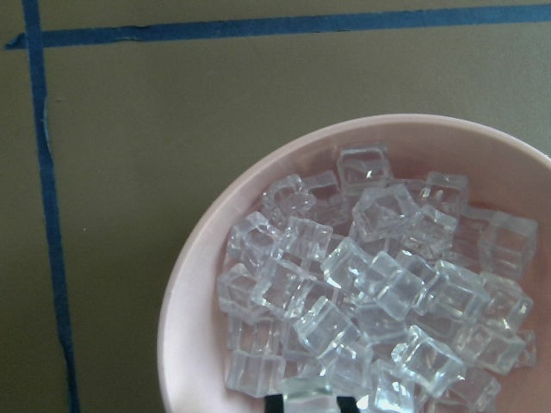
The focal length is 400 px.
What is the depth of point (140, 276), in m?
0.264
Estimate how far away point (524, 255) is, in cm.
19.7
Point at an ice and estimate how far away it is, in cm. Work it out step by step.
Location: (362, 165)
Edge pixels: (339, 173), (388, 162)
Apparent size = √((388 − 339)² + (173 − 162)²) = 50 px
Actual size ≈ 2.4 cm
Depth = focal length × actual size / apparent size = 400 × 2.4 / 50 = 19.2 cm
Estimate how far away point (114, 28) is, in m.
0.246
